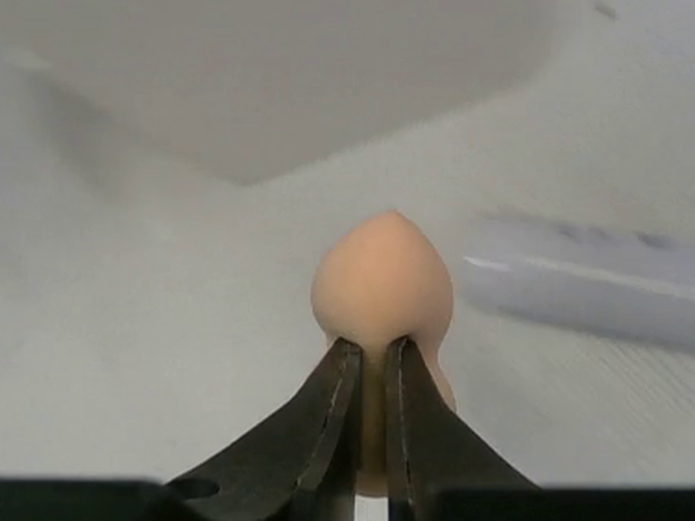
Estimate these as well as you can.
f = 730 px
Which of the tan egg-shaped sponge at (x=385, y=283) and the surface at (x=616, y=93) is the camera farther from? The surface at (x=616, y=93).
What distance separates the white tube at (x=633, y=287) from the camera, in cm? Spell it out. Thirty-five centimetres.
Report the depth value at the surface at (x=566, y=145). (in cm) Spell it out. Thirty-seven centimetres.
What's the z-distance of the surface at (x=128, y=411) from the camera, in cm? Spell it out. Forty-one centimetres.
Camera-to-surface at (x=585, y=58) range, in cm? Spell it out. Thirty-eight centimetres.
Does the surface at (x=141, y=259) fall at a range of less than 100 centimetres from the camera? True or false? True.
Checking: how far is the surface at (x=113, y=411) from my camera right now, in cm? Spell it out. Forty-one centimetres.
What's the spatial distance between the surface at (x=585, y=58) and the white tube at (x=633, y=287), in cm? Spell it out. Thirteen centimetres.
